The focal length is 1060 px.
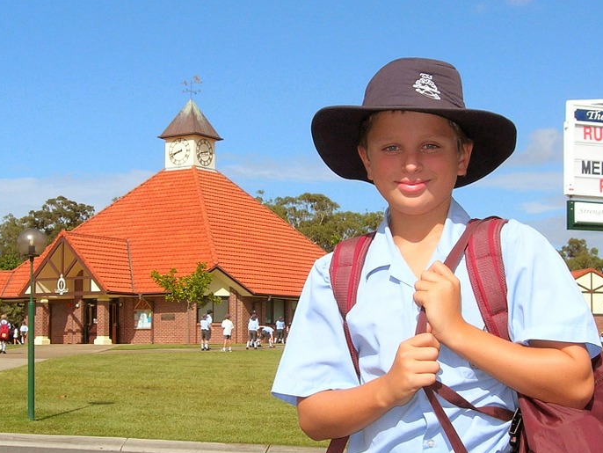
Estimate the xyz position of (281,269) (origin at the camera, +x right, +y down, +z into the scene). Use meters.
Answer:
(-1.10, 2.40, 59.04)

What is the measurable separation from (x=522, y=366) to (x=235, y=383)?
2212 cm

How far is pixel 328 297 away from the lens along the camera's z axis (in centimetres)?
254

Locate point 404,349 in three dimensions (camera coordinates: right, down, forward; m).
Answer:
(0.22, 0.26, 2.23)

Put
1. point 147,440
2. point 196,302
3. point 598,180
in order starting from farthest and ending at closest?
point 196,302 > point 598,180 > point 147,440

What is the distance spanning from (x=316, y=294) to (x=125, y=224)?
58047 mm

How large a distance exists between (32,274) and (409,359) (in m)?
17.0

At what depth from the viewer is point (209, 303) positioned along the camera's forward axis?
2130 inches

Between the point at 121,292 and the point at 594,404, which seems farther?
the point at 121,292

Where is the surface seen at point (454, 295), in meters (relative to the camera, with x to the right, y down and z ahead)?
(0.32, 0.15, 2.25)

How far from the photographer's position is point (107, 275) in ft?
175

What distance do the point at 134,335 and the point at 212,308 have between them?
4.28m

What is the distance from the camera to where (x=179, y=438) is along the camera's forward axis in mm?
14745

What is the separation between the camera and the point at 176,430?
614 inches

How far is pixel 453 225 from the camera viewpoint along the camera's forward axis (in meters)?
2.54

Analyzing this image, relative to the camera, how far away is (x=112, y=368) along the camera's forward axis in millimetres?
27964

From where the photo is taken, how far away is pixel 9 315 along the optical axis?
65.3m

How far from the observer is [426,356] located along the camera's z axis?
2212 millimetres

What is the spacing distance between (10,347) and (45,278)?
3.99 metres

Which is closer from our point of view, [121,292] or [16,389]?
[16,389]

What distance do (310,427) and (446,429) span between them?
363 millimetres

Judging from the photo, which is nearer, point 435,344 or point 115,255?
point 435,344

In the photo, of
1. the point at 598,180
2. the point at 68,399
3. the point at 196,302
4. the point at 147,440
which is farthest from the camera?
the point at 196,302
